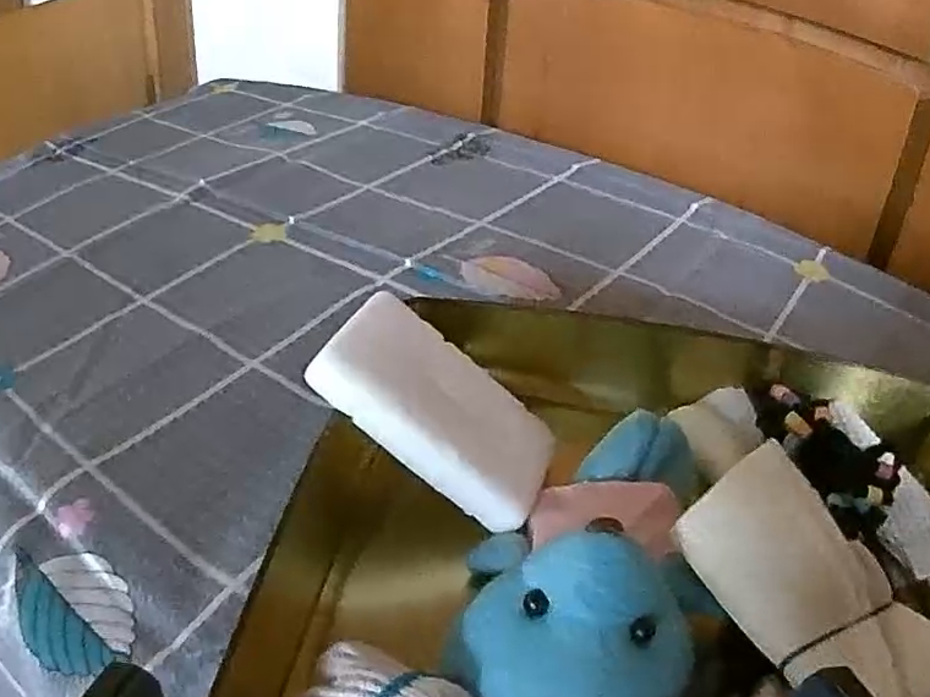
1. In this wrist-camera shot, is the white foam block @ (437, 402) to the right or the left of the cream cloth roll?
left
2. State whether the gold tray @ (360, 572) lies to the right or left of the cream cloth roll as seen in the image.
left
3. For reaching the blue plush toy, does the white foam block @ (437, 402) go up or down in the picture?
down
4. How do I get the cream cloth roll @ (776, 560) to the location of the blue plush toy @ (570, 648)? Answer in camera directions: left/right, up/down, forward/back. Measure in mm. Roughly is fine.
left: 65, down: 20, back: 16
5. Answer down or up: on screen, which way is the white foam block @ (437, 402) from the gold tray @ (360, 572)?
up
